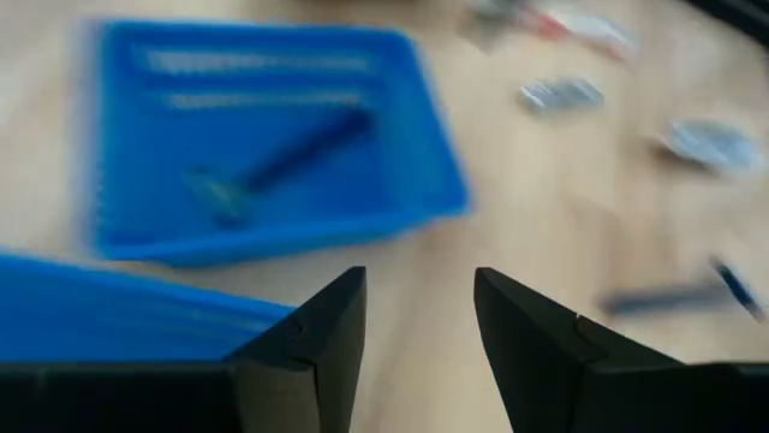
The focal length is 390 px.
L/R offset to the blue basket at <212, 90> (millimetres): left by 109
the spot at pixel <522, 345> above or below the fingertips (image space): below
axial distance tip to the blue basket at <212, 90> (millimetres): 131
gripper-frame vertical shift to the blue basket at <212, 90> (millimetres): up by 50
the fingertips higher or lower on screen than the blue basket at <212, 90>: lower
